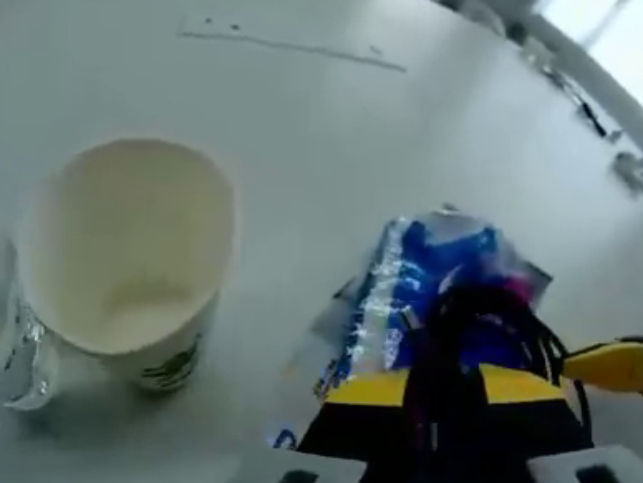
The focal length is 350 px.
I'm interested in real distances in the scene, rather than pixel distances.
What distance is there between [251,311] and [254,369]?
2.9 centimetres

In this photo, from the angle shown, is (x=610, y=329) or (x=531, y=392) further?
(x=610, y=329)

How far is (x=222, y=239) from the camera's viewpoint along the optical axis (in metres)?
0.100

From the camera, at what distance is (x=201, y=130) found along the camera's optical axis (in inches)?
9.13

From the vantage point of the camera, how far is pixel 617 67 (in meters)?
1.489

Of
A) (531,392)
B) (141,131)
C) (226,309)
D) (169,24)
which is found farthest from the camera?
(169,24)

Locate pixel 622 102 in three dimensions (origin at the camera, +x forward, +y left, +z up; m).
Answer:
(1.510, -1.870, 0.916)

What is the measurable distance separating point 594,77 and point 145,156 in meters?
2.624

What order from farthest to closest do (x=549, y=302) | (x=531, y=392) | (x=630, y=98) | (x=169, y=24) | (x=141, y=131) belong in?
(x=630, y=98)
(x=169, y=24)
(x=549, y=302)
(x=141, y=131)
(x=531, y=392)

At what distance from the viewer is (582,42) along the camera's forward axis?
1.663m

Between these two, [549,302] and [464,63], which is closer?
[549,302]

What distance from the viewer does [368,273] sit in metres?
0.183

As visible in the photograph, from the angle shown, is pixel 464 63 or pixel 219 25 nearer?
pixel 219 25

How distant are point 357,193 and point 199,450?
190 mm

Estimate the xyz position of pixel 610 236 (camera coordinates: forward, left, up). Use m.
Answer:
(0.370, -0.398, 0.001)

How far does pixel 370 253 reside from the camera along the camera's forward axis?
21.9 centimetres

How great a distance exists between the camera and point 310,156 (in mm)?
254

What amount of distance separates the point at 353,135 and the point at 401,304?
0.559 ft

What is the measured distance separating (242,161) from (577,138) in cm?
73.3

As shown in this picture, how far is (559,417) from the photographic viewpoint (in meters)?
0.061

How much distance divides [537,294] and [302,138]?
212 mm

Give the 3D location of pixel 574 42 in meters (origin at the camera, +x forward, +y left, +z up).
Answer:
(1.705, -1.677, 1.436)

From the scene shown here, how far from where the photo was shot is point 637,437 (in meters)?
0.175
